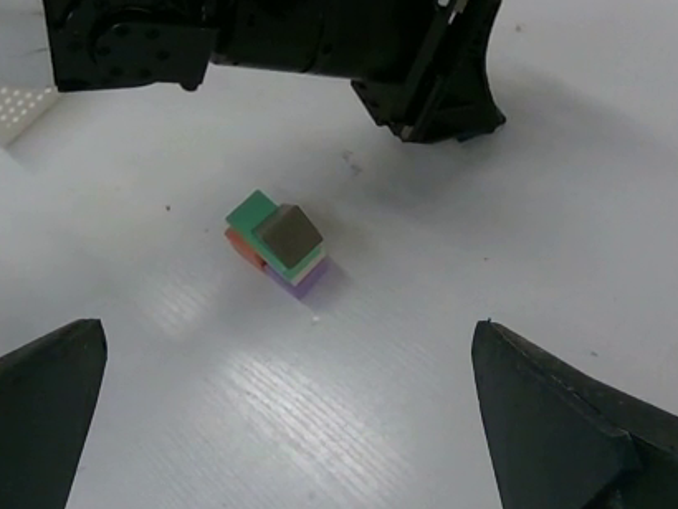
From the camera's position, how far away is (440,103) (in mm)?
404

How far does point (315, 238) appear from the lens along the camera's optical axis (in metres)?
0.391

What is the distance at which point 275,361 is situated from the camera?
0.414 metres

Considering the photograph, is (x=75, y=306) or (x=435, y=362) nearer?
(x=435, y=362)

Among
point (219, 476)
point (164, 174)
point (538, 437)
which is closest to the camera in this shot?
point (538, 437)

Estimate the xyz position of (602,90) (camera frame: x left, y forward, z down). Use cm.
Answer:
(-18.5, 46.2, -11.6)

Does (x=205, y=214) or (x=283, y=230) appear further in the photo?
(x=205, y=214)

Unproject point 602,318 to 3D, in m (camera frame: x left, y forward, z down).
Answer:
(-0.157, 0.393, 0.038)

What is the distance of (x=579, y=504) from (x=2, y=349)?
451mm

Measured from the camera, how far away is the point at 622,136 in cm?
44.4

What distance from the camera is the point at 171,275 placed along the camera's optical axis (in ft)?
1.489

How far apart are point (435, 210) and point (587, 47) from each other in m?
0.173

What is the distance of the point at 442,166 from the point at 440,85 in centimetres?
8.7

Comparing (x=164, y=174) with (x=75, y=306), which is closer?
(x=75, y=306)

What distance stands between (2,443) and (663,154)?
17.21 inches

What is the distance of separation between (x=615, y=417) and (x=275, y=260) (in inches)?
12.33

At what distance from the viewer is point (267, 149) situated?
1.600ft

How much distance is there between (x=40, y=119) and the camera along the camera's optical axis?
54.1cm

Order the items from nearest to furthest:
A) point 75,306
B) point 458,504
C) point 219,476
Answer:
point 458,504 < point 219,476 < point 75,306

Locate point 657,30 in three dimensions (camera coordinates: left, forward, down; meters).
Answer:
(-0.230, 0.476, -0.163)

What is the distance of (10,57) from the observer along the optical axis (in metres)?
0.285

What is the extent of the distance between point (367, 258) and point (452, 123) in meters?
0.104

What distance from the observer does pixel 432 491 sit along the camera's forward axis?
365mm
